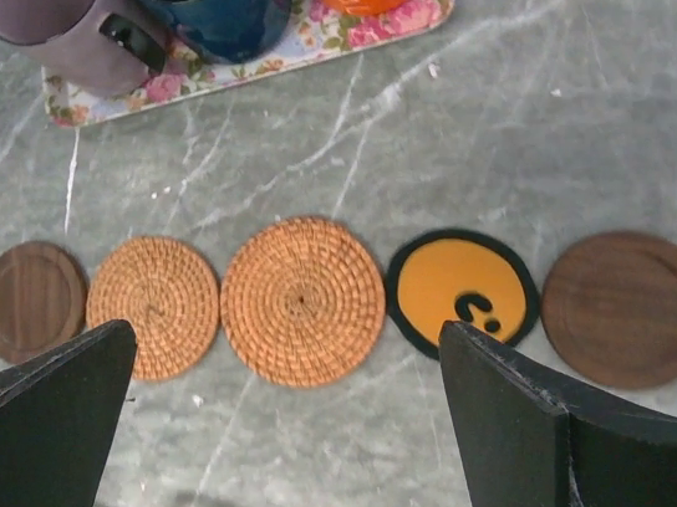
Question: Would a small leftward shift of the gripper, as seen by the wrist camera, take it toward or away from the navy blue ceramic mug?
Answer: toward

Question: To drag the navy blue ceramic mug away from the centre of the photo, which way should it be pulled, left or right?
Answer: left

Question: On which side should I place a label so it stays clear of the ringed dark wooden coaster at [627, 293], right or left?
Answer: left

